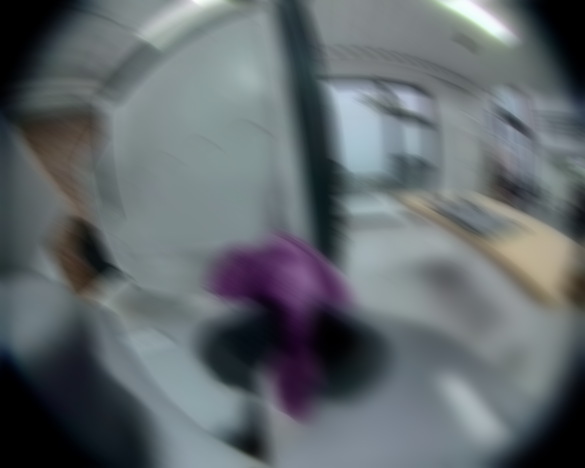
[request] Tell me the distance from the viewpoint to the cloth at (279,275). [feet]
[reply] 0.3 feet
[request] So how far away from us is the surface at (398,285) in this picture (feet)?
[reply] 3.3 feet
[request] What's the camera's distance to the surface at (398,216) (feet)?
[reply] 2.8 feet
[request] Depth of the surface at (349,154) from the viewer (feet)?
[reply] 6.7 feet
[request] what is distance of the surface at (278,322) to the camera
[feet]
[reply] 0.3 feet
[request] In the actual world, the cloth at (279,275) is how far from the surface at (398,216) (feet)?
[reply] 3.5 feet
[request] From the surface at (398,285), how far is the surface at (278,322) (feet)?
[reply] 4.5 feet
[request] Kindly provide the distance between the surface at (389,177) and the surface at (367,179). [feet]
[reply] 1.4 feet
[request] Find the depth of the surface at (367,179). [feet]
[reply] 7.3 feet
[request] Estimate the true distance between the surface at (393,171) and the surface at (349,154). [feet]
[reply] 2.8 feet
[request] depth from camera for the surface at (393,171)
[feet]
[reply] 6.7 feet
